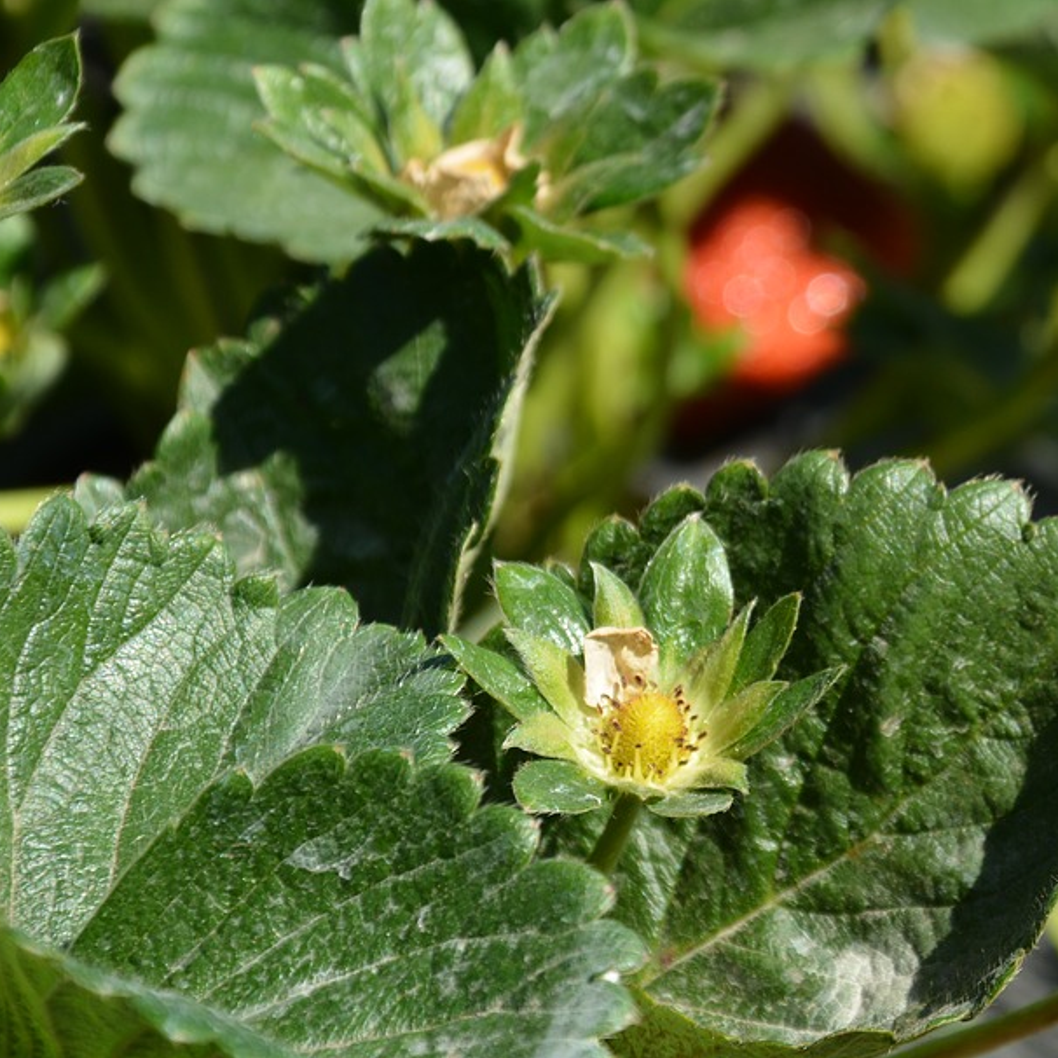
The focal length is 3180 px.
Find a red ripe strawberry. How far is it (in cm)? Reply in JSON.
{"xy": [788, 262], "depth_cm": 47.9}
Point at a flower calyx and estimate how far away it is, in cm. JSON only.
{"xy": [487, 126], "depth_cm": 29.7}
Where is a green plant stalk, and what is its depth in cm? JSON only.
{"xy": [948, 1051], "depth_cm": 28.1}
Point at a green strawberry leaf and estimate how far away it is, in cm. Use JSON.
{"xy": [875, 774], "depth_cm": 28.4}
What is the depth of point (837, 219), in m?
0.497
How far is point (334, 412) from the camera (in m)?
0.302
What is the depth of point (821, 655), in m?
0.284
